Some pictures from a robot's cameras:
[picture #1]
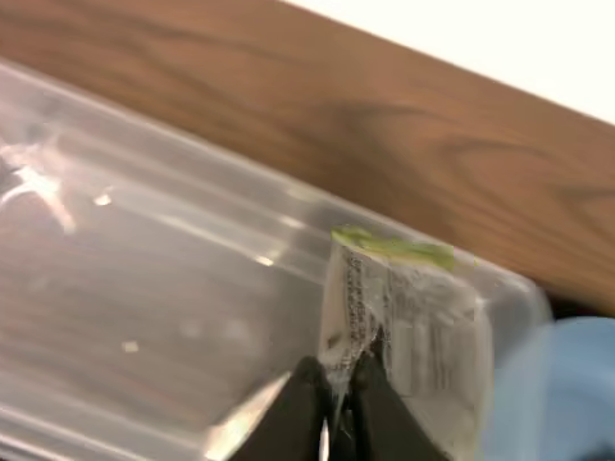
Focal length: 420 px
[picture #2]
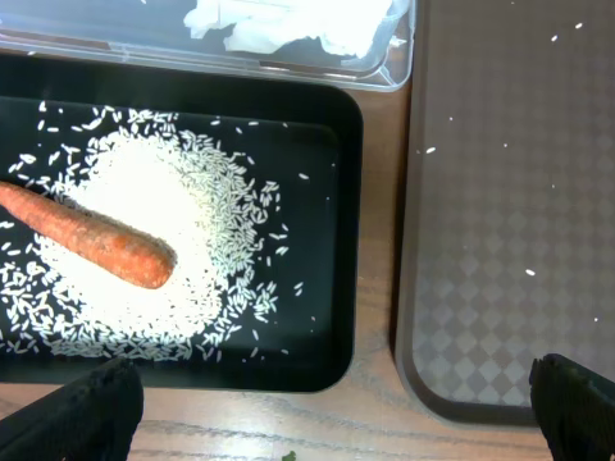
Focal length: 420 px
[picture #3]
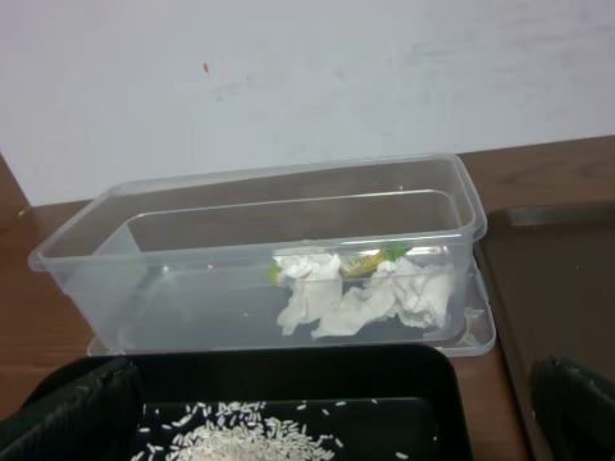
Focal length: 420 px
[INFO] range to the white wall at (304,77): 21.9 inches
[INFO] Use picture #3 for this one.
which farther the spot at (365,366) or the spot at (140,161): The spot at (140,161)
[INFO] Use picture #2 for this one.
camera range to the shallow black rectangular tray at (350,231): 10.9 inches
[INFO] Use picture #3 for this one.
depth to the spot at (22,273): 20.1 inches
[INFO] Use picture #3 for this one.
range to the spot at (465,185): 11.4 inches
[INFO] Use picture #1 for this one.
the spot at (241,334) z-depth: 10.2 inches
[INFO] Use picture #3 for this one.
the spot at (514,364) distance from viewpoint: 10.7 inches
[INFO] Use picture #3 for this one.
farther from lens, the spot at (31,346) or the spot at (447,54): The spot at (447,54)
